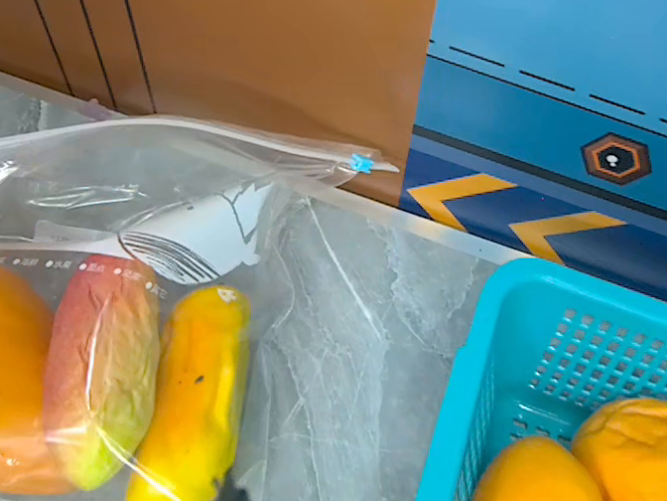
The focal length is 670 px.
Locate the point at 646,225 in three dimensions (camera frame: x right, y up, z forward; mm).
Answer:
(221, 15, 441)

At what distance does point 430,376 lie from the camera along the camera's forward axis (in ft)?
1.48

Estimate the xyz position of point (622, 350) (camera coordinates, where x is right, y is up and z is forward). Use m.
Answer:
(0.171, -0.055, 0.379)

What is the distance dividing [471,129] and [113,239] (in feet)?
0.74

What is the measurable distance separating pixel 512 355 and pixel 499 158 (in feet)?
0.41

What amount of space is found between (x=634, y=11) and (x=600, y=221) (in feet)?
0.57

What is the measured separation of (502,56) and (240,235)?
0.630 ft

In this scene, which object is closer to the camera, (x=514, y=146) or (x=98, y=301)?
(x=98, y=301)

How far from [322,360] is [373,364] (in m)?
0.03

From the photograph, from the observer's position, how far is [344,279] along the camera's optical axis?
1.583ft

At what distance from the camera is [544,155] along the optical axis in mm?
425

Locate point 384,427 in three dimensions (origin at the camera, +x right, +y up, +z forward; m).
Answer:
(0.036, -0.100, 0.438)

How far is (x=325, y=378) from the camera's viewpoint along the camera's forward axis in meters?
0.45

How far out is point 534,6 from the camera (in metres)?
0.34

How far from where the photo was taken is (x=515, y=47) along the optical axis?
1.193 feet

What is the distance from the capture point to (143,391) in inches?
15.70

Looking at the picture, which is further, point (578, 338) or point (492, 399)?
point (492, 399)

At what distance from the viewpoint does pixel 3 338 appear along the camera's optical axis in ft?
1.33

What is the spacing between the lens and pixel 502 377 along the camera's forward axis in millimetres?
418

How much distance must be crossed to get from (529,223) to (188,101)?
27.1 centimetres

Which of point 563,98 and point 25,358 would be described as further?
point 25,358
